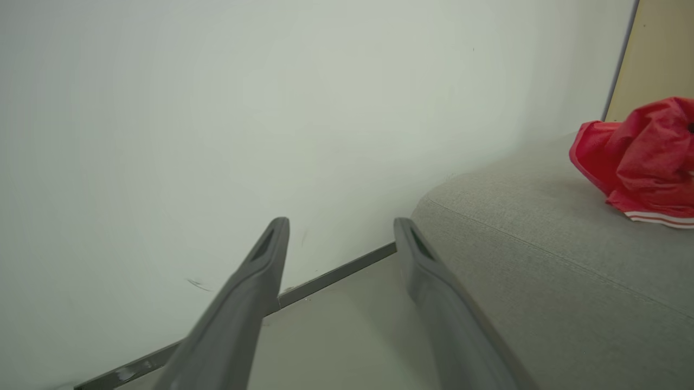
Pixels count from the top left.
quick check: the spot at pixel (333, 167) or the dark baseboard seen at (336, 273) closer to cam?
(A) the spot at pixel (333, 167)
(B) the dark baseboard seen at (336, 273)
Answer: (A)
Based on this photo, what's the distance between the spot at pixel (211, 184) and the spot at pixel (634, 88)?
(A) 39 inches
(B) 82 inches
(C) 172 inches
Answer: (B)
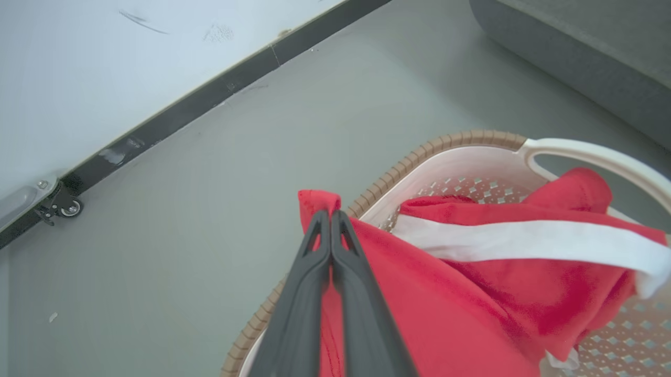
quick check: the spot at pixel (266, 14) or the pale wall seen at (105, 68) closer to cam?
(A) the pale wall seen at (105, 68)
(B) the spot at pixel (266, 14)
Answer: (A)
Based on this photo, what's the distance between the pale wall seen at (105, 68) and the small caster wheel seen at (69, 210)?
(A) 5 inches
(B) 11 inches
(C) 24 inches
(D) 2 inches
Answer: (B)
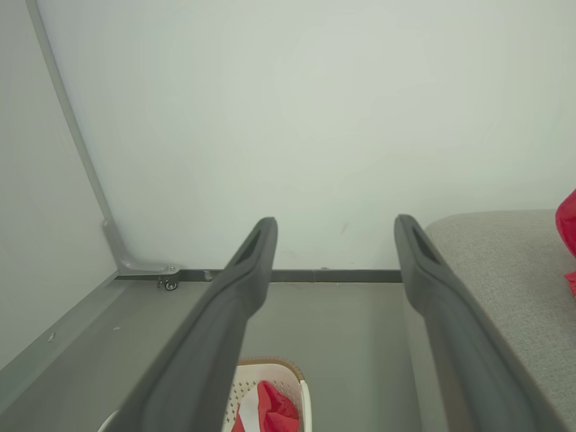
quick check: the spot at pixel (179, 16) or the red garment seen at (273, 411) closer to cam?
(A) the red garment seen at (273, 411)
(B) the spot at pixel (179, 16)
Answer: (A)
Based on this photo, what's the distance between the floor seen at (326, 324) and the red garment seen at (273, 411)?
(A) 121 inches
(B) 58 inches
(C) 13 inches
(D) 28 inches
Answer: (C)
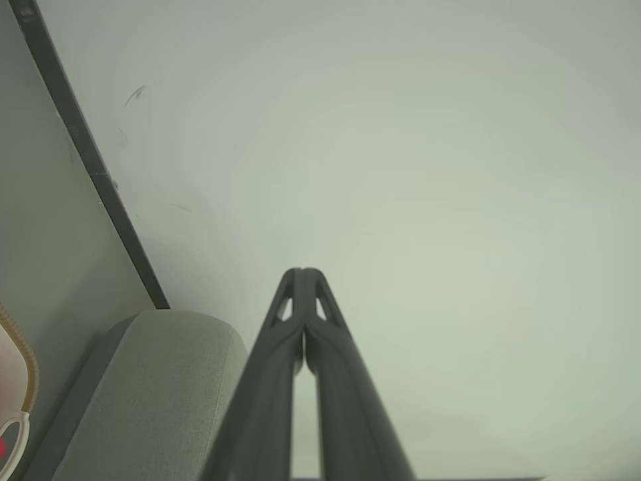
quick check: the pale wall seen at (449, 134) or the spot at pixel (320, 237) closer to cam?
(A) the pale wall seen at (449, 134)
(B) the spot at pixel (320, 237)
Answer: (A)
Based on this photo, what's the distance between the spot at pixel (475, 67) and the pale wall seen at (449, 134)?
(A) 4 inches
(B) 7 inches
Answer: (A)
